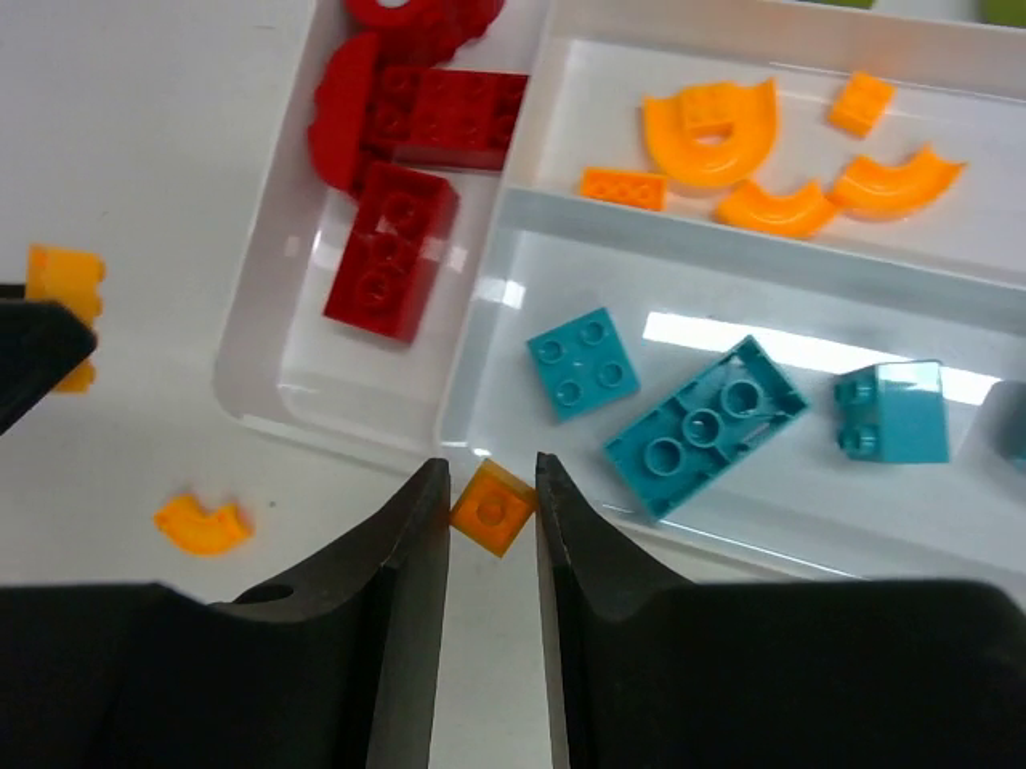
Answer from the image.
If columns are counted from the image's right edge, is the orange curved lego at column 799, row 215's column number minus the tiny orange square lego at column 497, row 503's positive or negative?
Negative
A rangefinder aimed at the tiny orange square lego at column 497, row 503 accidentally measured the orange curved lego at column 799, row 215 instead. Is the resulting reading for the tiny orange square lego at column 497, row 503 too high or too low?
Too high
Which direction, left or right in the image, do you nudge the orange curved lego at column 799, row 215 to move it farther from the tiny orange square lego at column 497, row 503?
Right
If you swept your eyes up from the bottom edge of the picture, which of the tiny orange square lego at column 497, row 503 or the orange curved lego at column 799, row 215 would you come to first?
The tiny orange square lego
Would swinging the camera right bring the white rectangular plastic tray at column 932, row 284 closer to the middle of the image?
Yes
